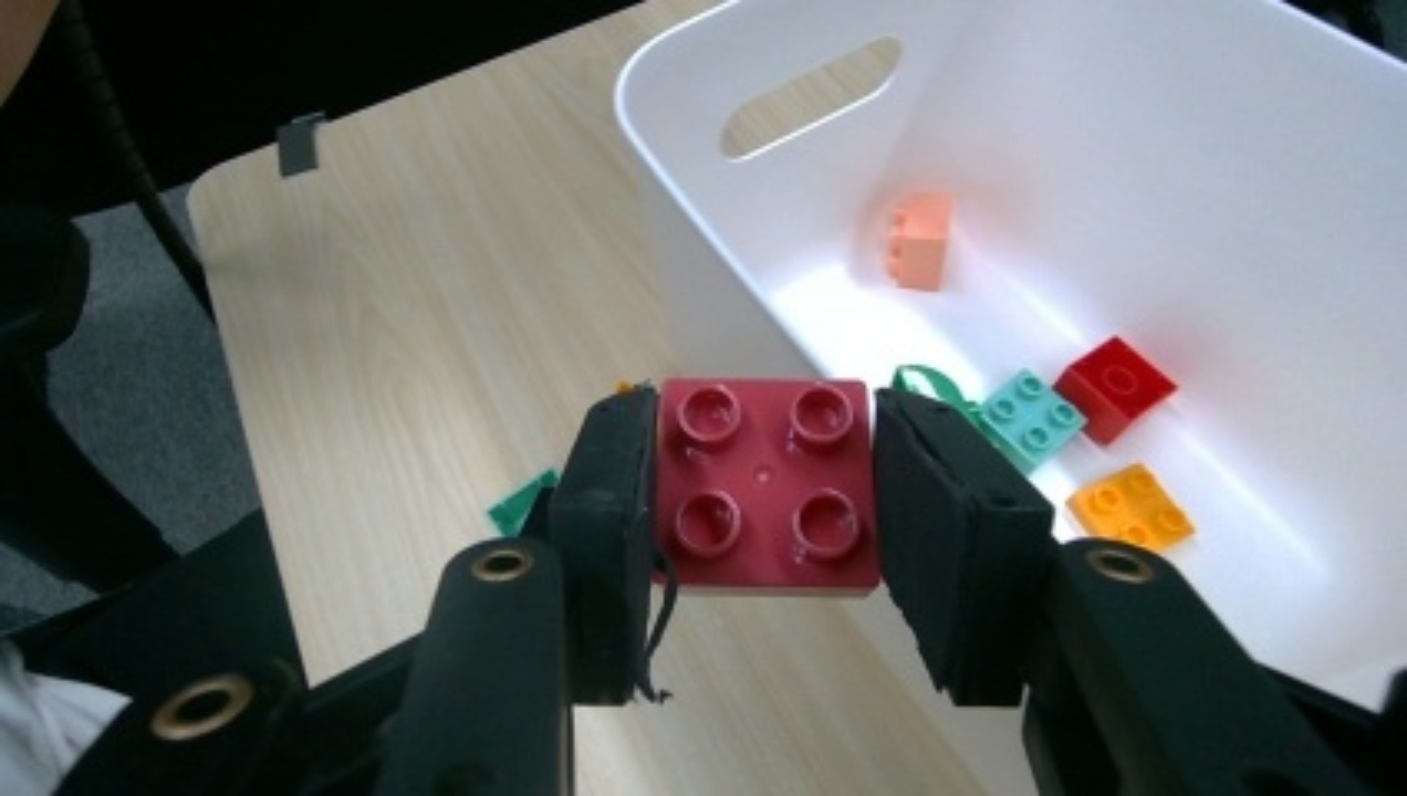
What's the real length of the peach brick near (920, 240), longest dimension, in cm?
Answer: 4
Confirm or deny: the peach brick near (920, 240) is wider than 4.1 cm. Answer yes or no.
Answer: No
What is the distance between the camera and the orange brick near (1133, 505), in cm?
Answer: 27
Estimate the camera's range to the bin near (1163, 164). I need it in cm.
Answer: 26
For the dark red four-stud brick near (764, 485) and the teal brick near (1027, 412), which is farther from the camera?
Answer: teal brick
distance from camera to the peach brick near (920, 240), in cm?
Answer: 31
